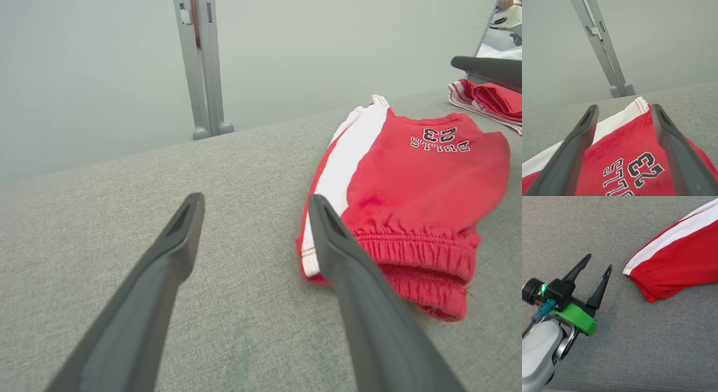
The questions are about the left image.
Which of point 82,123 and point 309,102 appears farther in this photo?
point 309,102

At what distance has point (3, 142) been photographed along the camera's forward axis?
1.590 ft

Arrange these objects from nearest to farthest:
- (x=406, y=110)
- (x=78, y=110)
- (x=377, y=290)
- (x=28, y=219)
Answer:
(x=377, y=290) < (x=28, y=219) < (x=406, y=110) < (x=78, y=110)

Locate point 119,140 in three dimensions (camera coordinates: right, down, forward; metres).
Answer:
(-0.327, -0.129, 0.588)

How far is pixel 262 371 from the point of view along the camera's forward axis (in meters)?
0.153

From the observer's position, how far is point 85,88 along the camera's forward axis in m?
0.498

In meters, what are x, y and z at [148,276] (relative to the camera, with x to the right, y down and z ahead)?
(-0.029, 0.021, 0.068)

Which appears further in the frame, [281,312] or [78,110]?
[78,110]

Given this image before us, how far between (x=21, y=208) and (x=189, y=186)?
0.172m

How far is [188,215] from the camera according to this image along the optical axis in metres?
0.092

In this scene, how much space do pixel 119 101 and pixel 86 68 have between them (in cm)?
8.3

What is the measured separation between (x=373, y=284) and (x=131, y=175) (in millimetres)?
288

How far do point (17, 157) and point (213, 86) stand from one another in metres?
0.450

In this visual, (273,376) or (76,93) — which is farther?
(76,93)

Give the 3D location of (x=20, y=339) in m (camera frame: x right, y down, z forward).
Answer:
(-0.156, 0.094, 0.159)

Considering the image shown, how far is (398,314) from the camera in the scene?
0.066 m

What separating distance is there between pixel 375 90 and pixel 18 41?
890 mm

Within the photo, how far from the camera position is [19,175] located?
53.6 cm

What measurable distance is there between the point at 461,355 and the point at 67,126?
0.682 meters

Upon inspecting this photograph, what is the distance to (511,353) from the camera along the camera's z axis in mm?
164

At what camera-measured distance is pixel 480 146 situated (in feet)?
0.889

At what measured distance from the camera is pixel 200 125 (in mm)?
656

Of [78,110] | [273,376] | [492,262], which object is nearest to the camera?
[273,376]
